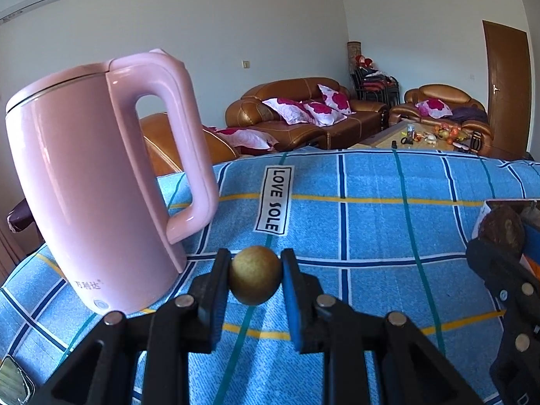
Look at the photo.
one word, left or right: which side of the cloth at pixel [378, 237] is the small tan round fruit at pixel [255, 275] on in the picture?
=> left
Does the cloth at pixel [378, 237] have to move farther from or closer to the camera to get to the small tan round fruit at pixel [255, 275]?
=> closer
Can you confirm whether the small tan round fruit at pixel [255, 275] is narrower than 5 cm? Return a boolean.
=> true
